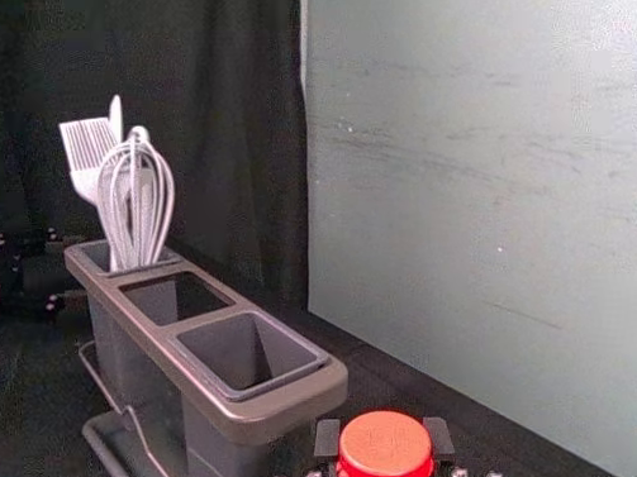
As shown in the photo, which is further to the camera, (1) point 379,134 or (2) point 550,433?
(1) point 379,134

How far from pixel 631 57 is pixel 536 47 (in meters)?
0.119

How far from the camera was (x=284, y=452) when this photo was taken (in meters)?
0.220

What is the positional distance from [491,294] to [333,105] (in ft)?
1.482

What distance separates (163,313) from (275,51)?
0.747m

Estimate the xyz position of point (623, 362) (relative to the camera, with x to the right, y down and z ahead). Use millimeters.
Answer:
(408, 166, 634)

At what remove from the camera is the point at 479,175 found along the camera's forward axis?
0.744m

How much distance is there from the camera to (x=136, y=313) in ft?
0.870

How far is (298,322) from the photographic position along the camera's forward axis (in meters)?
0.619

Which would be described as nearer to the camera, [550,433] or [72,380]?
[72,380]

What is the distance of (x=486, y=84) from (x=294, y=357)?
1.957 feet

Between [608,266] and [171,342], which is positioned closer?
[171,342]

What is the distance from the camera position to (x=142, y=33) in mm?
860

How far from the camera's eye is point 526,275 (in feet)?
2.355

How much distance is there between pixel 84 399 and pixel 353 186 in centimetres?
61.9

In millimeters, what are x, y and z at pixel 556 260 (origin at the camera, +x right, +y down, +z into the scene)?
(334, 30, 678)

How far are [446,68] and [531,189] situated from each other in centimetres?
22.4

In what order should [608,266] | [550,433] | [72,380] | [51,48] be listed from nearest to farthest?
[72,380] < [608,266] < [550,433] < [51,48]

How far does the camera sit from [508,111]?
68.8 cm

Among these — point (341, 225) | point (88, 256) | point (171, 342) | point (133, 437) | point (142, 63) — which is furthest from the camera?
point (341, 225)

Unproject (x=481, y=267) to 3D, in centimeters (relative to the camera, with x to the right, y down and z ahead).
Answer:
(25.8, 4.6, 77.2)

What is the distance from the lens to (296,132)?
98.3cm

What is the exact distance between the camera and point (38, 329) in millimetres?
564
